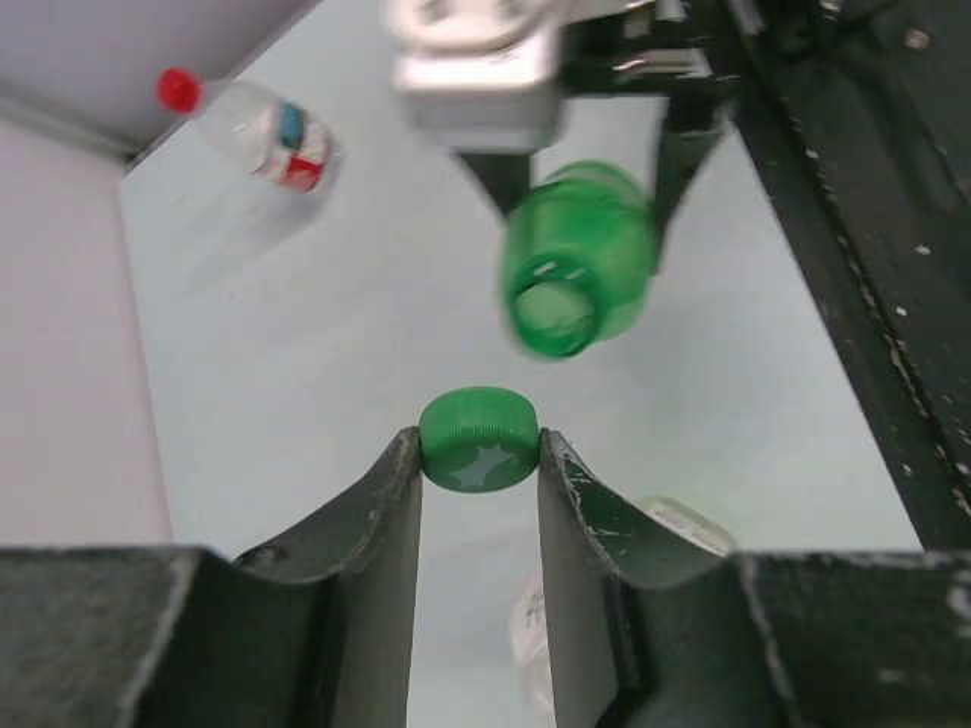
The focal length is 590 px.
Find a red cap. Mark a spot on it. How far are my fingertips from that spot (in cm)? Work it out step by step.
Where the fingertips would meet: at (483, 439), depth ≈ 14.9 cm
Red cap: at (176, 90), depth ≈ 45.6 cm
Forward = object depth − fingertip depth = 45.6 − 14.9 = 30.7 cm
Right of the fingertips ≈ -24.2 cm
Down from the fingertips ≈ -23.4 cm
Distance = √(forward² + right² + down²) = √(30.7² + (-24.2)² + (-23.4)²) = 45.6 cm
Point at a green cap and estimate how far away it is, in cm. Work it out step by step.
Location: (480, 431)
Edge pixels: (421, 439), (537, 439)
Apparent span = 537 − 421 = 116 px
Actual span ≈ 2.7 cm
Distance from the camera = focal length × actual span ÷ apparent span = 590 × 2.7 ÷ 116 = 13.7 cm
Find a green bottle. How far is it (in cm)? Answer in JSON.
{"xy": [581, 238], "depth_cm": 21.4}
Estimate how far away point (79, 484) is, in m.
0.632
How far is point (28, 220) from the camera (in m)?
0.689
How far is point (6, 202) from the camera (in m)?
0.677
